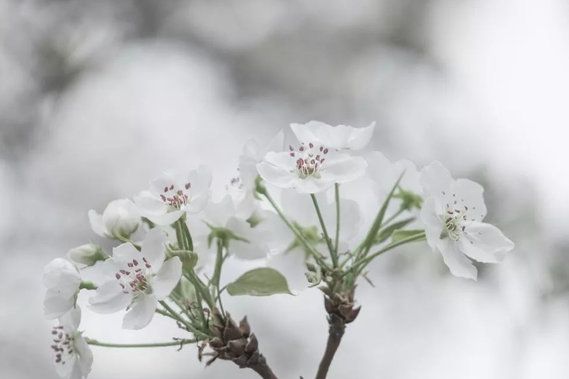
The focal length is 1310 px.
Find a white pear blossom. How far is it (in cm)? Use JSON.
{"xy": [459, 222], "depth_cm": 38.4}
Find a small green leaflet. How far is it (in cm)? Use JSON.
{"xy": [259, 283], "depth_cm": 39.0}
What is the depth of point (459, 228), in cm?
38.5
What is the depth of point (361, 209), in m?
0.414
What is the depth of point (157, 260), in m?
0.372
